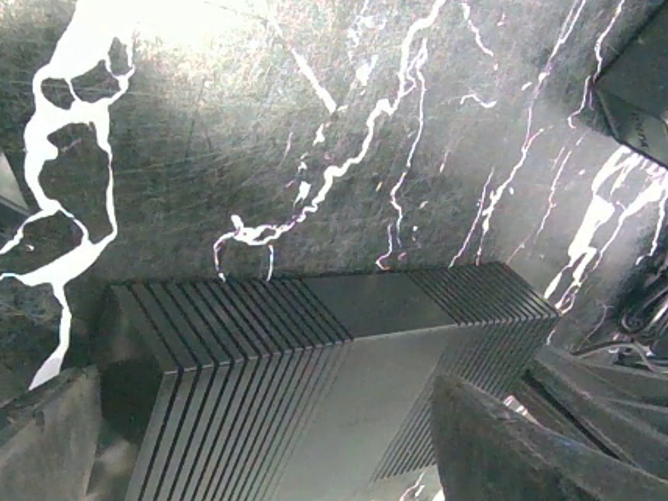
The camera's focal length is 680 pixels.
camera range to the switch at x=297, y=376 (cm): 15.2
measured depth of the spot at x=370, y=211 (cm): 17.6
straight-line distance the spot at x=233, y=412 to the spot at x=370, y=211 (cm): 6.3
the spot at x=233, y=412 distance to camera (cm): 14.4
the spot at x=177, y=244 depth (from camera) (cm): 14.4
proximity winner the spot at x=518, y=280 vs the spot at x=5, y=227: spot at x=5, y=227
depth of the spot at x=380, y=63 (cm): 14.9
the spot at x=225, y=295 camera range (cm): 15.2
